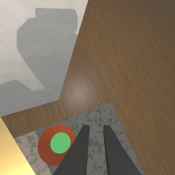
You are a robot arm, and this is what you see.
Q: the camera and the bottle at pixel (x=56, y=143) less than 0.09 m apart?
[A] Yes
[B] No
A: B
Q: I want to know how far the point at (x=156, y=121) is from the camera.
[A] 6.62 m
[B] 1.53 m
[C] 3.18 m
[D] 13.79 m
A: B
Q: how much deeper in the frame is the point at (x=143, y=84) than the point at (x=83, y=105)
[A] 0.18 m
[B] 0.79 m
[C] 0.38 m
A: C
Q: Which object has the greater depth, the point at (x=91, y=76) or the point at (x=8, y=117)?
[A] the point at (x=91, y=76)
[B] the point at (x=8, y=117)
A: A
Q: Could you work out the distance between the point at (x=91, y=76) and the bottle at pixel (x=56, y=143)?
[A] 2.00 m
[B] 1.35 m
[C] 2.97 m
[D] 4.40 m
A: B
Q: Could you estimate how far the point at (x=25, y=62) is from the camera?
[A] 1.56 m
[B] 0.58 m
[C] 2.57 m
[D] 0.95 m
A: B
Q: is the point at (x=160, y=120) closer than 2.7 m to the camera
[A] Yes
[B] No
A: A
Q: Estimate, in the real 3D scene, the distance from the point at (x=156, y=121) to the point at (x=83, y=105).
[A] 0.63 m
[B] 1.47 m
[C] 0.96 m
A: C
